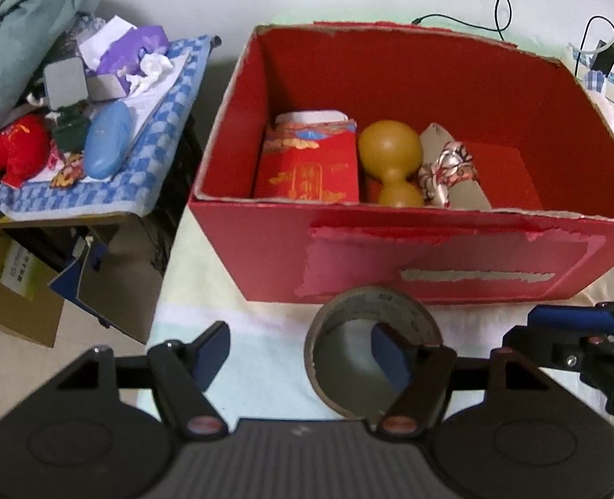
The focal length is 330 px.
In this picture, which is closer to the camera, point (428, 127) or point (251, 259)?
point (251, 259)

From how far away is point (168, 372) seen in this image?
79 millimetres

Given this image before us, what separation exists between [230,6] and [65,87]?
14.72 inches

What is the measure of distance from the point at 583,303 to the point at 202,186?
0.333 meters

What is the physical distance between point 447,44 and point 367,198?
0.160 metres

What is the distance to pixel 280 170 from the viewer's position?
26.0 cm

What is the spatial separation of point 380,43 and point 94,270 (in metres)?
0.810

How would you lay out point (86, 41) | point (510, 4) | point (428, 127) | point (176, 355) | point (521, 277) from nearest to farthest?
1. point (176, 355)
2. point (521, 277)
3. point (428, 127)
4. point (86, 41)
5. point (510, 4)

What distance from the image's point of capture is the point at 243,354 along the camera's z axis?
0.785 feet

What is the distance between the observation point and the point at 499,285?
0.670ft

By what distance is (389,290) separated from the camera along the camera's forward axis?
0.193 metres

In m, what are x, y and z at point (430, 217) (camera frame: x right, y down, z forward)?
(0.055, -0.014, 0.140)

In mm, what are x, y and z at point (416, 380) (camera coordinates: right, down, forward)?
(28, 34, 78)

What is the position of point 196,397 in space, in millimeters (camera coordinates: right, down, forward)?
(-26, 34, 69)

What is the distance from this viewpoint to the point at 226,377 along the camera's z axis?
0.758 feet

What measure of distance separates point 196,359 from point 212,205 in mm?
70

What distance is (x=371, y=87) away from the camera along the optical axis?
0.281 m

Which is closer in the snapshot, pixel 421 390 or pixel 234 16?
pixel 421 390

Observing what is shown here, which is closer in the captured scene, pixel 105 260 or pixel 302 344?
pixel 302 344

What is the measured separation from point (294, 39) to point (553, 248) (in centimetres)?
24.8

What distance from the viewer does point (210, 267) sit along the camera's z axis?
10.86 inches

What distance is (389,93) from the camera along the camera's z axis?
0.933 feet

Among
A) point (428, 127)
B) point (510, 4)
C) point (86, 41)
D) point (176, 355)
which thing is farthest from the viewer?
point (510, 4)
